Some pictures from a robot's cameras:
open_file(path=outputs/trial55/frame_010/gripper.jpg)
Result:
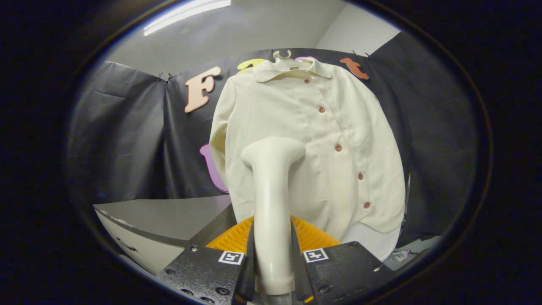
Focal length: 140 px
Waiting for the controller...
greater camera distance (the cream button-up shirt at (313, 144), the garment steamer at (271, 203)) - The cream button-up shirt.
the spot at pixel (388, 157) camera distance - 24.8 cm.
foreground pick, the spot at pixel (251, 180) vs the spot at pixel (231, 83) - The spot at pixel (251, 180).
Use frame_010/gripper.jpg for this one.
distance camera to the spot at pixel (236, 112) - 28.3 cm.
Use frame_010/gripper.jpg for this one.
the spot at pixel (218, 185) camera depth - 65.9 cm.
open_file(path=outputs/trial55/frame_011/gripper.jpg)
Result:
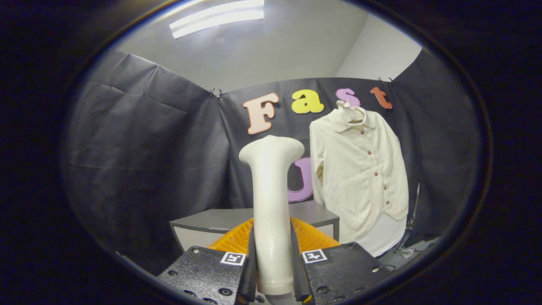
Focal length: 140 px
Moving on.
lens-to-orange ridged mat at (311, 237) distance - 9.2 cm.
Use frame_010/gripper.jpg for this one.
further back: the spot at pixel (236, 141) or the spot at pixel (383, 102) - The spot at pixel (383, 102).
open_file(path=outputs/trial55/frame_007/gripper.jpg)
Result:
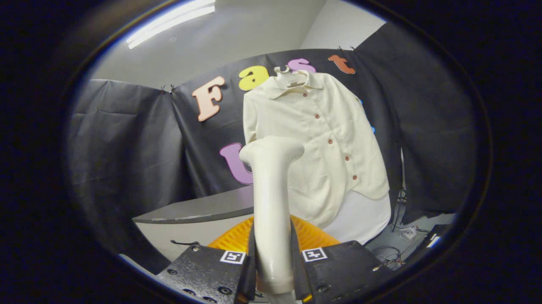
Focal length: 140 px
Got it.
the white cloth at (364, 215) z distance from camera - 34.7 cm.
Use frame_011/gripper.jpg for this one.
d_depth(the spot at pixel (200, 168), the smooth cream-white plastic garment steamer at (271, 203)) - 56.1 cm.
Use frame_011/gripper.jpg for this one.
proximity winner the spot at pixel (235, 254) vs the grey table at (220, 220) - The spot at pixel (235, 254).
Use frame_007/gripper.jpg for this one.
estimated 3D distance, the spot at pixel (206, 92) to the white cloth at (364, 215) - 116.2 cm.
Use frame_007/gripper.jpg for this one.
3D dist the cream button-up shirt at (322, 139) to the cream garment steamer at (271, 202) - 34.1 cm.
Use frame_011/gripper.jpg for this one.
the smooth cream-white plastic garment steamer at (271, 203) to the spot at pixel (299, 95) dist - 103.3 cm.
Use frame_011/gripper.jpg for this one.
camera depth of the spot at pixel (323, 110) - 89.9 cm.
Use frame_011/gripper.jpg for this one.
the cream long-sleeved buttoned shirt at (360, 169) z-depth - 44.1 cm.
